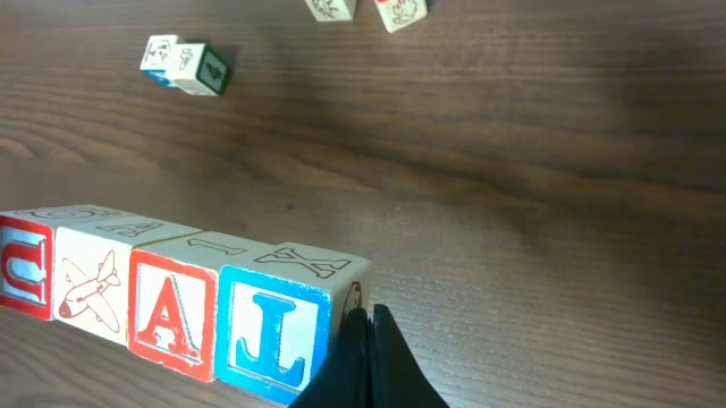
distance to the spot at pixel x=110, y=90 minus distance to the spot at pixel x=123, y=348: 0.066 meters
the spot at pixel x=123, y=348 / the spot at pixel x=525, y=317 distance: 0.280 meters
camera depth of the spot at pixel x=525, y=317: 0.196 meters
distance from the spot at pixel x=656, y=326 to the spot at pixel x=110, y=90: 0.441 meters
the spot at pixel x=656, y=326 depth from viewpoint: 0.179 meters
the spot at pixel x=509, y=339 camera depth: 0.197 meters
